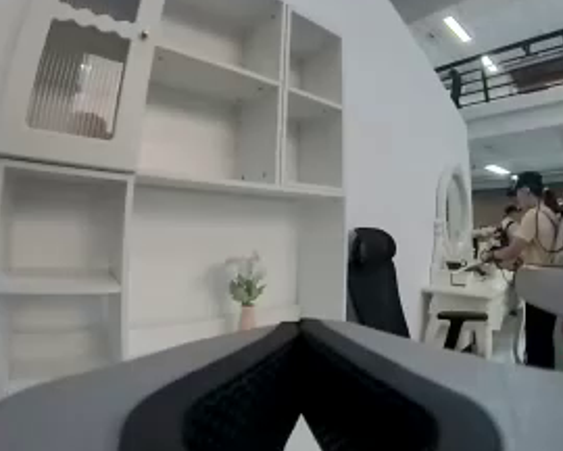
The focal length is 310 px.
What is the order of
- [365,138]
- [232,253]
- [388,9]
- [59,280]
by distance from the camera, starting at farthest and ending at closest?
1. [388,9]
2. [365,138]
3. [232,253]
4. [59,280]

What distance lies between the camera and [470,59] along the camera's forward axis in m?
3.872

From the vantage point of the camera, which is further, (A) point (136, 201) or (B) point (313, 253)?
(B) point (313, 253)

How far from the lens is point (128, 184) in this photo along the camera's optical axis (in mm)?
665

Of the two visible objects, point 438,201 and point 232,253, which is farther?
point 438,201

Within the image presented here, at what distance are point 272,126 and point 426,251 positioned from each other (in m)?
1.488

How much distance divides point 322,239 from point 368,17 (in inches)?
56.81

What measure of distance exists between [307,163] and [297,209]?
195mm

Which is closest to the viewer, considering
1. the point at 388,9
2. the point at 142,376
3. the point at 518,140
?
the point at 142,376

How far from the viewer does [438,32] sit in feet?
14.312

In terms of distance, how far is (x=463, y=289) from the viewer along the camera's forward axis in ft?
5.823

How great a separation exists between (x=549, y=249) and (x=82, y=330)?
2.239 meters

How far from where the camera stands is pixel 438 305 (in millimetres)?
1847

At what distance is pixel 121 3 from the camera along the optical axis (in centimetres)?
59.0

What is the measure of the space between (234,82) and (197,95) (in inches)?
7.16

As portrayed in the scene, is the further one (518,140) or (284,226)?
(518,140)

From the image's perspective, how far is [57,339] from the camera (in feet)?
2.507

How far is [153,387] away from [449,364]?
0.249 ft

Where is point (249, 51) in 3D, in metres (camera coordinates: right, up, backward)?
(-0.128, 0.636, -1.038)

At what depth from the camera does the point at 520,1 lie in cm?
321.8

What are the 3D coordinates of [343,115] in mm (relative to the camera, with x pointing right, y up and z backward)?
(225, 398, -1081)

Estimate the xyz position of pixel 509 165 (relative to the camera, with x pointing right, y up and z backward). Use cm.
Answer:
(372.4, 85.1, -431.9)

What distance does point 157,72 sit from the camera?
0.815 metres
